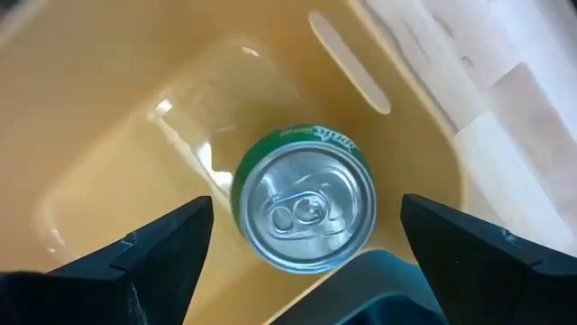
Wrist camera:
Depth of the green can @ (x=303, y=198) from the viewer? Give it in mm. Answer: 115
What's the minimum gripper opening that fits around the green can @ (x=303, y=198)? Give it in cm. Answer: 5.6
